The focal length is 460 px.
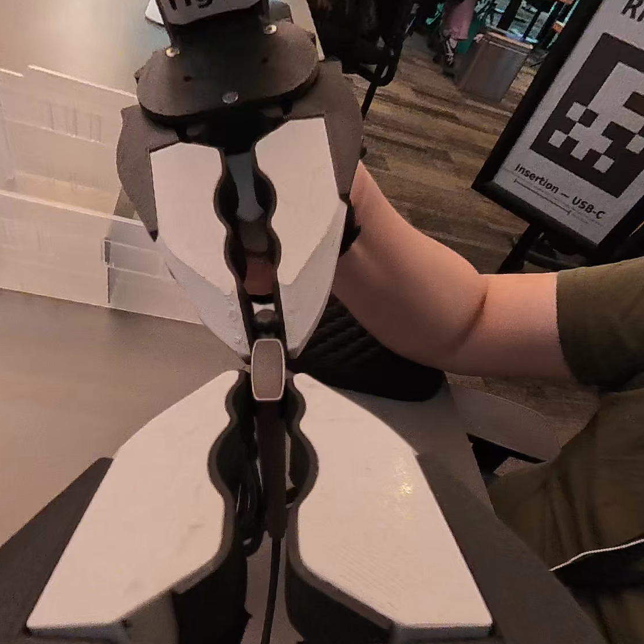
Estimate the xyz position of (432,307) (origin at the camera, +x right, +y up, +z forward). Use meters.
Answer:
(0.093, 0.006, 0.424)

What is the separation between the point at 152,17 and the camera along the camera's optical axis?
3.485ft

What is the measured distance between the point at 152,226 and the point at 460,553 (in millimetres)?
140

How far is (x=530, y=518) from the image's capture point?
44.3 cm

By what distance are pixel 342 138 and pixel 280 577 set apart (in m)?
0.27

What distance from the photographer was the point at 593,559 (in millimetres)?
367

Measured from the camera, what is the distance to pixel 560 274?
434 mm

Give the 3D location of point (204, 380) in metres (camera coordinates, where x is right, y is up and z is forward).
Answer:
(-0.105, -0.055, 0.391)

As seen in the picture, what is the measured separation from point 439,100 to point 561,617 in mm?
4232

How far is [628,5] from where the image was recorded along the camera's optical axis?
702 mm

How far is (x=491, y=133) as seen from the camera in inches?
147.92

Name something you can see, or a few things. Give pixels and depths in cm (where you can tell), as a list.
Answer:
- hub [267,369]: 12.2 cm
- black cable [266,625]

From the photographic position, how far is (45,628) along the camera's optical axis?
5.3 cm

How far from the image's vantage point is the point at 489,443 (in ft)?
2.04
